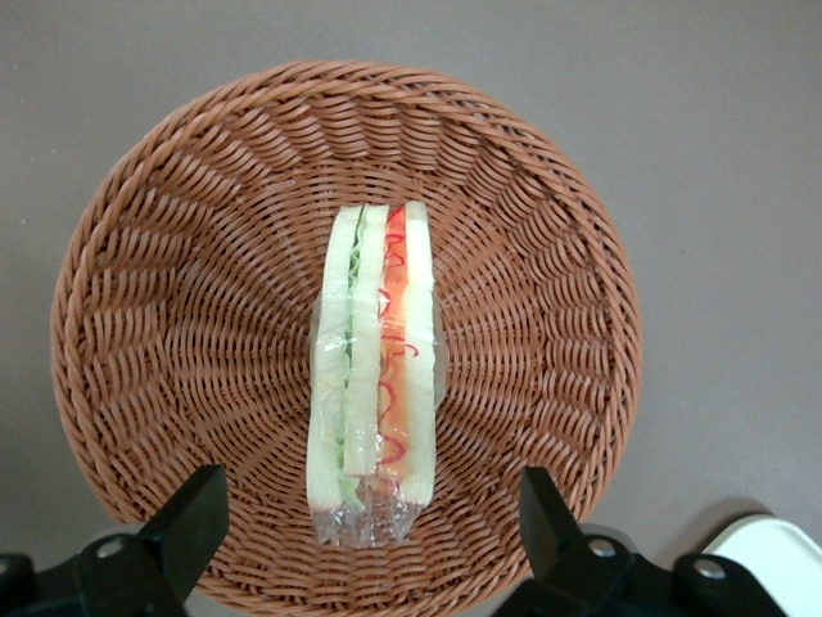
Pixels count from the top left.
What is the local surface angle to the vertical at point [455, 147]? 25 deg
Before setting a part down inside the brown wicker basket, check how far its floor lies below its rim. 0.05m
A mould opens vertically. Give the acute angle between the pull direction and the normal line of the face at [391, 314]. 40 deg
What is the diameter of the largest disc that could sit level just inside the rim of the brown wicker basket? 0.27m
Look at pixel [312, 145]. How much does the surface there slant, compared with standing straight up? 26 deg
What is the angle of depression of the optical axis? 81 deg
